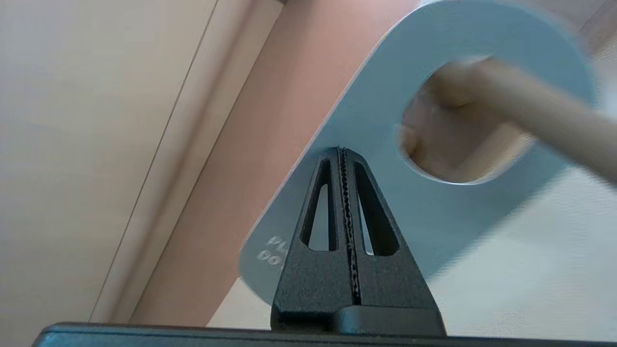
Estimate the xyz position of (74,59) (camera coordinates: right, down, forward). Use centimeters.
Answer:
(-29.6, -14.5, 38.8)

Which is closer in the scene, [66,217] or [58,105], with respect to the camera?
[58,105]

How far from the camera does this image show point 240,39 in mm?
494

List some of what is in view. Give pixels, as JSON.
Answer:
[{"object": "lever", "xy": [530, 108]}, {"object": "sign", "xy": [385, 96]}]

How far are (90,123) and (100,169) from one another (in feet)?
0.278

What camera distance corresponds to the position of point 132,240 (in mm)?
617

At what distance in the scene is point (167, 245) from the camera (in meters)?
0.756

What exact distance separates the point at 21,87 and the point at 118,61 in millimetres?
114

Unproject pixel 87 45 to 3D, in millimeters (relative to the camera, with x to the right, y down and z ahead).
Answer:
(-278, -161, 385)

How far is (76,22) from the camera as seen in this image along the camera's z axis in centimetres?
36.7

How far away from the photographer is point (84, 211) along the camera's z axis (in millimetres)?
521

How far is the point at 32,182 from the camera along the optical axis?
45.3 cm

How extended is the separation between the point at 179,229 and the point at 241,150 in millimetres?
303

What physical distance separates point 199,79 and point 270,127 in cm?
13.3

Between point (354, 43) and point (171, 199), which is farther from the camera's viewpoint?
point (171, 199)

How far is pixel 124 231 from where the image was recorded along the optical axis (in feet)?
1.920

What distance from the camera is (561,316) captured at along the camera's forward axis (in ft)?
0.451

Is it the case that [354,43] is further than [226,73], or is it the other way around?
[226,73]
